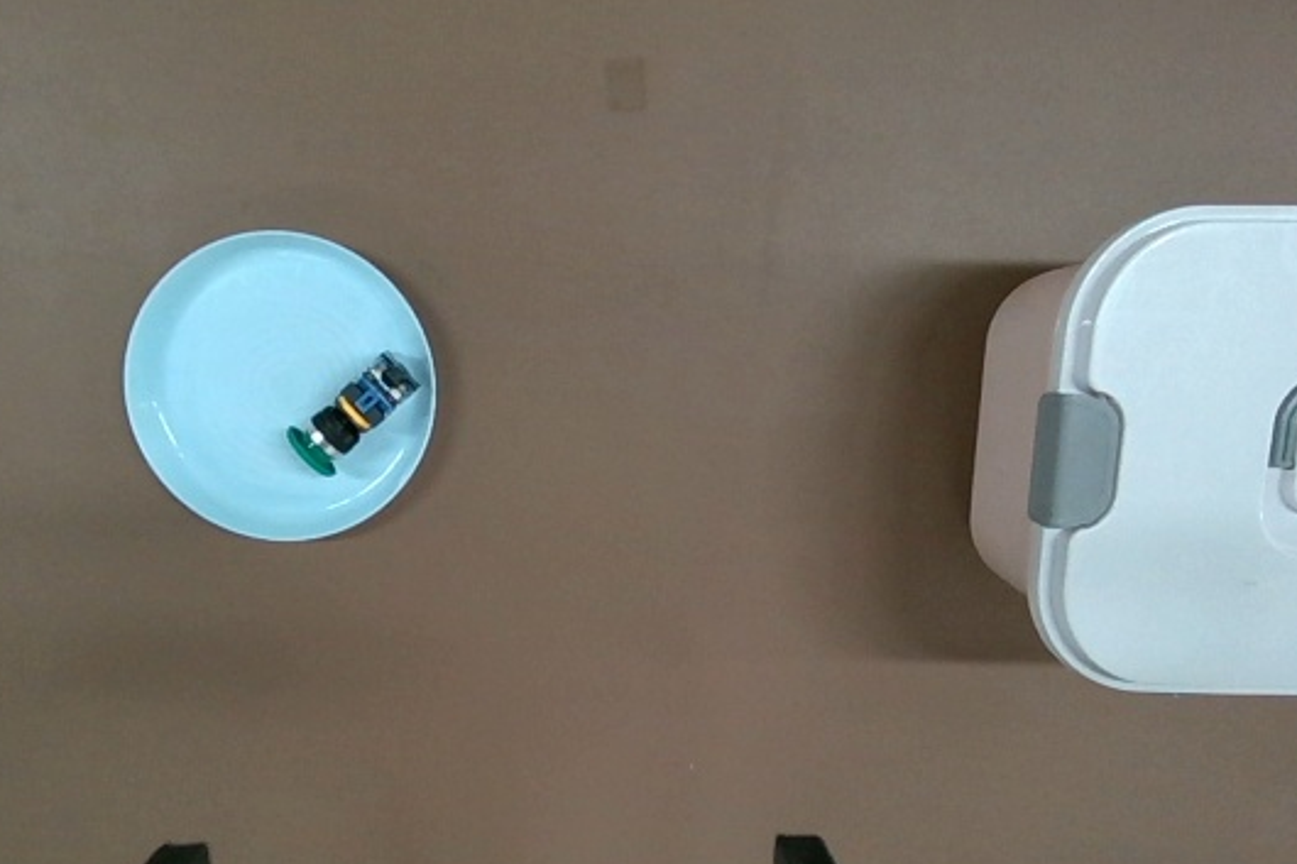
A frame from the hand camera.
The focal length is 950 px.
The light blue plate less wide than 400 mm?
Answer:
Yes
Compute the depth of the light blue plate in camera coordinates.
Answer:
~584 mm
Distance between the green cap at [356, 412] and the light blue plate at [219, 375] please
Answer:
~100 mm
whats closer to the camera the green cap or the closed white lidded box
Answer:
The closed white lidded box
